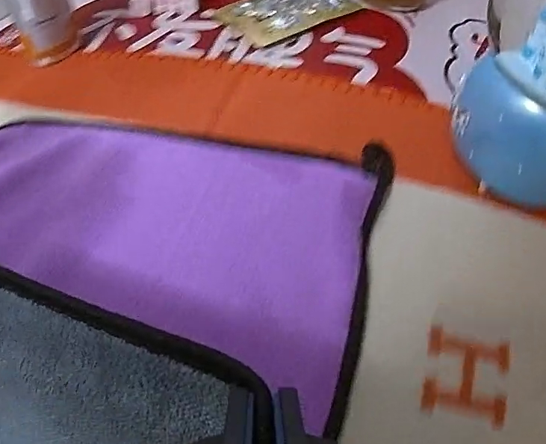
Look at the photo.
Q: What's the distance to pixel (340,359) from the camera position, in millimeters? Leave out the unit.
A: 202
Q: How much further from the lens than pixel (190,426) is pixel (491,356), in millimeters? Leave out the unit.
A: 83
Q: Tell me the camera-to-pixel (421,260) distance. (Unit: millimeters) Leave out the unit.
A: 237
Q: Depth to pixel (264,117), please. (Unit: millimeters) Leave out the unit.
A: 295
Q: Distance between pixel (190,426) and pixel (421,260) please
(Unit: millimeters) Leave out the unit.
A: 159
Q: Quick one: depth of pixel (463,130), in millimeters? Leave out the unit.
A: 255
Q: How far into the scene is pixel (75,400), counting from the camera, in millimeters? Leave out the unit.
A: 131
